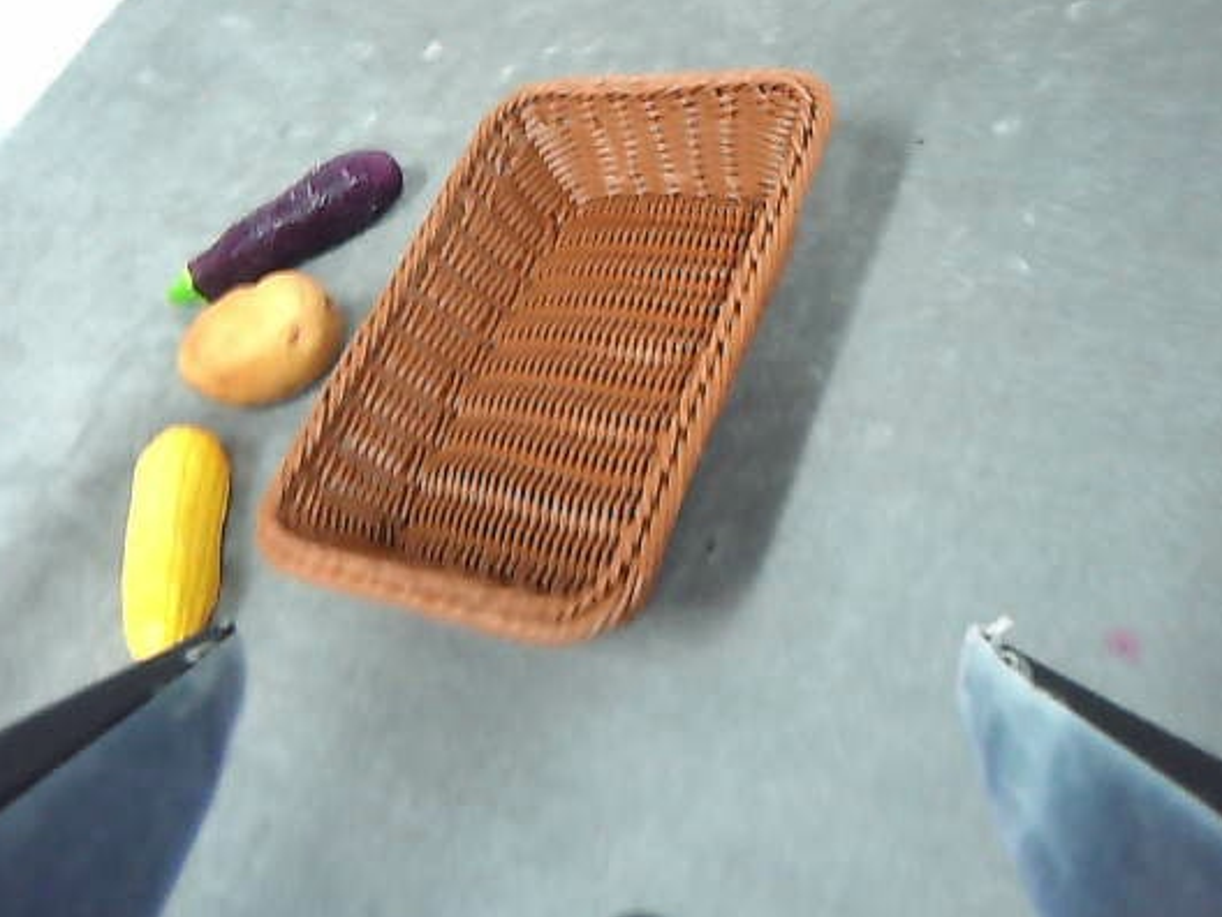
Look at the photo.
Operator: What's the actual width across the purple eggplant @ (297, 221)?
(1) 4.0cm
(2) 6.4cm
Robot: (1) 4.0cm
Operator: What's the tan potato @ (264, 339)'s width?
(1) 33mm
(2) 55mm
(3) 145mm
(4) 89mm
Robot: (4) 89mm
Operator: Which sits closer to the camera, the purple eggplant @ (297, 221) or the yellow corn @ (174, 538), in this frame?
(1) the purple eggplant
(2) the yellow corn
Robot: (2) the yellow corn
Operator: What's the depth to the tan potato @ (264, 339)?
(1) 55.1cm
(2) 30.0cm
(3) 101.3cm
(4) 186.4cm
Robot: (1) 55.1cm
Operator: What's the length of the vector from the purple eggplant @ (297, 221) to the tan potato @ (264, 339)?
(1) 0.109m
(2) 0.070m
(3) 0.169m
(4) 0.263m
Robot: (1) 0.109m
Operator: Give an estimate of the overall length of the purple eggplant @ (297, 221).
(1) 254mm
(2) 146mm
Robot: (2) 146mm
